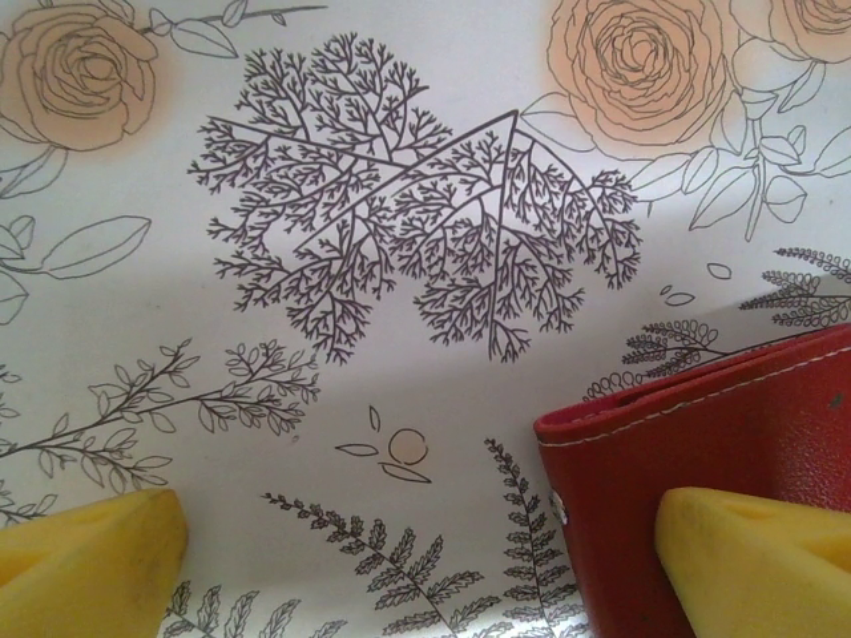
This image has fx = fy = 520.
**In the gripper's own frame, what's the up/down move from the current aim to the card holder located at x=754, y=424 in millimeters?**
14 millimetres up

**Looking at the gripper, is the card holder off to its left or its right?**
right

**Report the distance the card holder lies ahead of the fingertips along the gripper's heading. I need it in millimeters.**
roughly 6 millimetres

